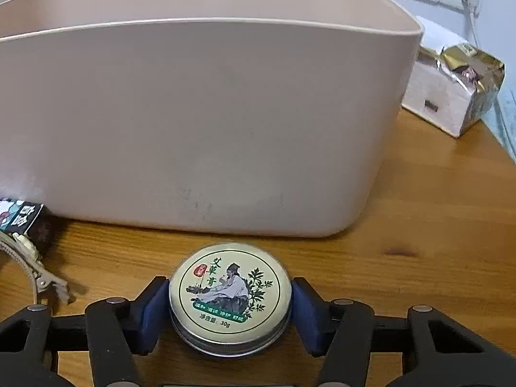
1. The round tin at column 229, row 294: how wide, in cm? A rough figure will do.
4cm
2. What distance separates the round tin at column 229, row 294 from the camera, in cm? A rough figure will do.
13cm
